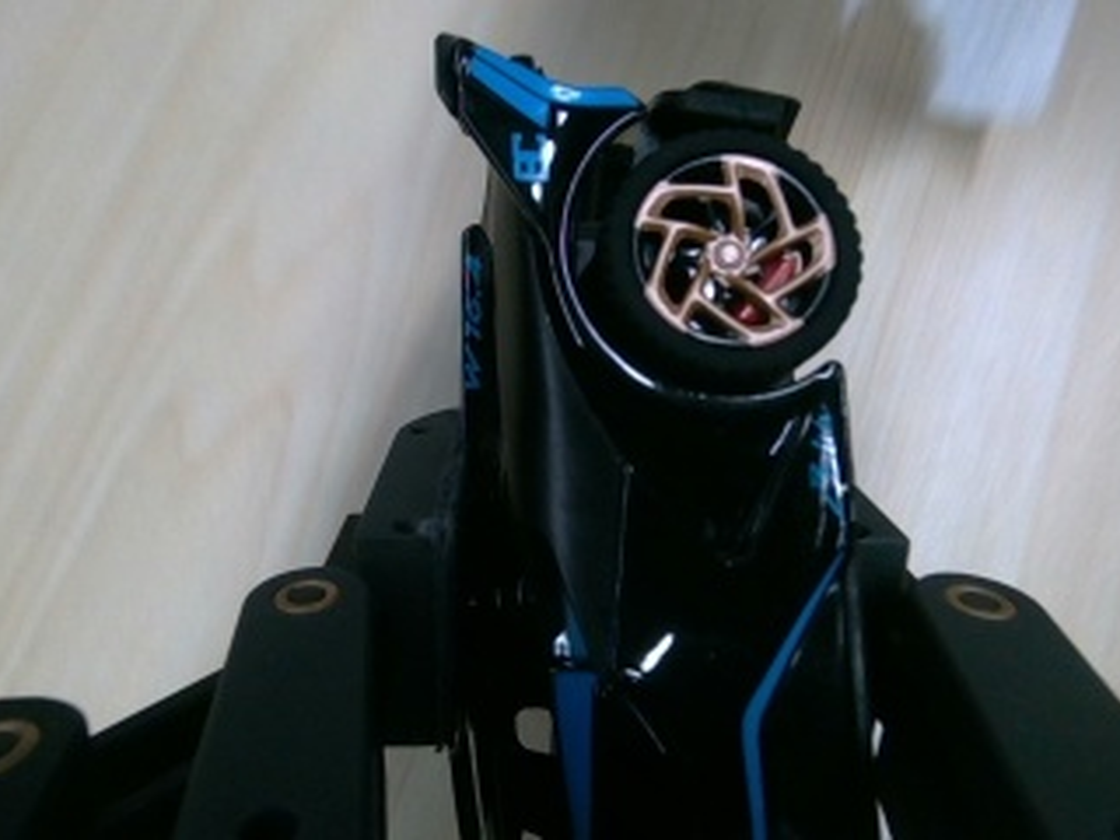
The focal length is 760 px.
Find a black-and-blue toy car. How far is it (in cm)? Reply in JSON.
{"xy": [663, 351], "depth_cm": 6.3}
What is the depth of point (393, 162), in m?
0.152
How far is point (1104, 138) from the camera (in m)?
0.132
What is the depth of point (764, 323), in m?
0.064
